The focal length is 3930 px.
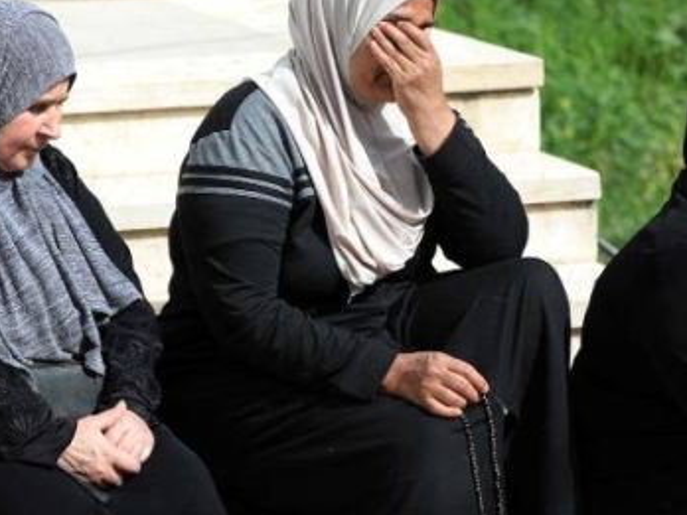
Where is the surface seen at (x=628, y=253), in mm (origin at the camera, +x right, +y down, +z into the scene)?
(515, -7, 7088)

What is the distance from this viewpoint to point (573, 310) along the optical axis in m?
9.27

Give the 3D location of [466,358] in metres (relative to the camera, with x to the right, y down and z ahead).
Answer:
(0.23, 0.19, 7.26)

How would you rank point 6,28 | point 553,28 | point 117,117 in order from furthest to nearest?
point 553,28 → point 117,117 → point 6,28

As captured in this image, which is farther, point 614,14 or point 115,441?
point 614,14

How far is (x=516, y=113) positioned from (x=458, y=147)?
2830mm

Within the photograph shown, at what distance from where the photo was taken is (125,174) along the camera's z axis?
958 cm

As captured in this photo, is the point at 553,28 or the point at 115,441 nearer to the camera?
the point at 115,441

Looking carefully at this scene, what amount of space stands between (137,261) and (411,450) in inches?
91.5

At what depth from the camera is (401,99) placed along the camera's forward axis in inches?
286

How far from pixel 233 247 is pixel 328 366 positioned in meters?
0.27

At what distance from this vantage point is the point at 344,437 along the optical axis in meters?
6.97

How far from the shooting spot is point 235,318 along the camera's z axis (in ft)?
22.9

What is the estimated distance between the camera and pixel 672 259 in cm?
695

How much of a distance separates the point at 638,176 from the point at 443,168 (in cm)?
599

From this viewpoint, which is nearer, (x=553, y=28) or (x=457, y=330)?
(x=457, y=330)

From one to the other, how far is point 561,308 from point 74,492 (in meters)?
1.28

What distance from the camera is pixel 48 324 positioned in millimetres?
6872

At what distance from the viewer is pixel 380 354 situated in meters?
7.07

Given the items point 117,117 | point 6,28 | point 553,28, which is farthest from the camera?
point 553,28

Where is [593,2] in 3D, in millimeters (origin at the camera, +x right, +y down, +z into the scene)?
(979, -998, 15387)

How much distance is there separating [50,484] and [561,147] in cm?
692

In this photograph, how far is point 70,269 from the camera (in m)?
6.98
